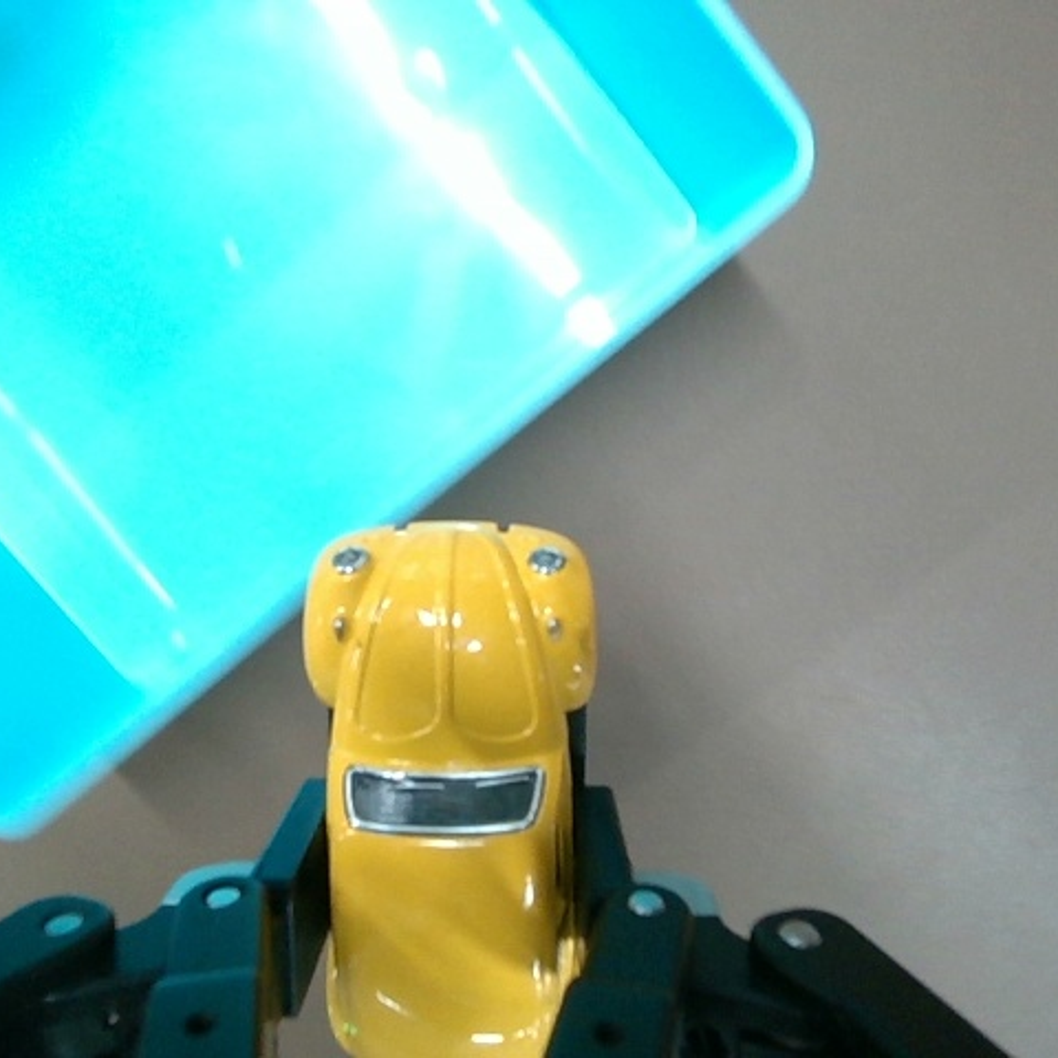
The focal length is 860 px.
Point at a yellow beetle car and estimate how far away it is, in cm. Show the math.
Position in the image: (450, 629)
Edges: (327, 790), (571, 790)
Size in the image = 571 - 327 = 244 px
Physical size ≈ 3.9 cm
Distance = focal length · physical size / size in the image = 860 · 3.9 / 244 = 13.7 cm
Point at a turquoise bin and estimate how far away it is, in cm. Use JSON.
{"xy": [177, 287], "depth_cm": 33.4}
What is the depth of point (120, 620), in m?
0.357
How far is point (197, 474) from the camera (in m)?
0.345
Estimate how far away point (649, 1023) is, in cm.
8.7
